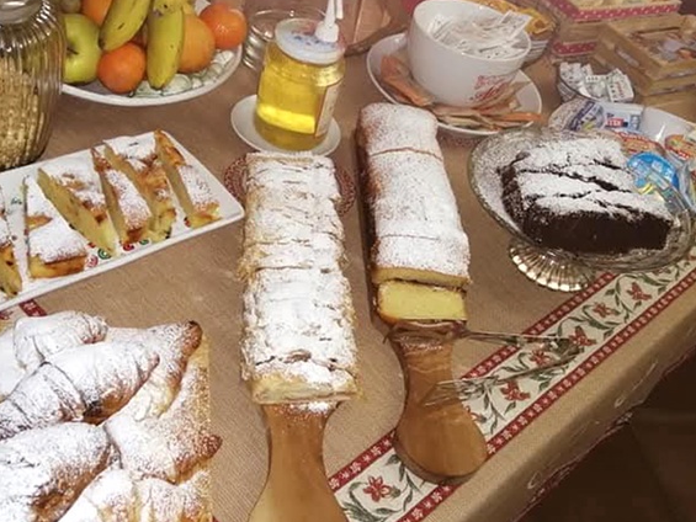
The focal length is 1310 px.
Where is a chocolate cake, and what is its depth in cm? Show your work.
Pixel: (582, 198)
Endpoints: (499, 171), (669, 229)
Size in pixels = √((669 − 499)² + (229 − 171)²) = 180 px
Actual size ≈ 18.3 cm
Depth = focal length × actual size / size in pixels = 1310 × 18.3 / 180 = 133.2 cm
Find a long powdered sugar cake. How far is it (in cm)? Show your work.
Pixel: (296, 283)
Endpoints: (286, 155), (303, 399)
Size in pixels = √((303 − 286)² + (399 − 155)²) = 245 px
Actual size ≈ 22.3 cm
Depth = focal length × actual size / size in pixels = 1310 × 22.3 / 245 = 119.2 cm
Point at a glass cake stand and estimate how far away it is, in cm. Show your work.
Pixel: (563, 260)
Endpoints: (469, 166), (662, 267)
Size in pixels = √((662 − 469)² + (267 − 166)²) = 218 px
Actual size ≈ 22.9 cm
Depth = focal length × actual size / size in pixels = 1310 × 22.9 / 218 = 137.6 cm
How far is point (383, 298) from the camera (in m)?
1.250
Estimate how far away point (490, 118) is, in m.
1.559
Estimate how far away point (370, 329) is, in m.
1.276
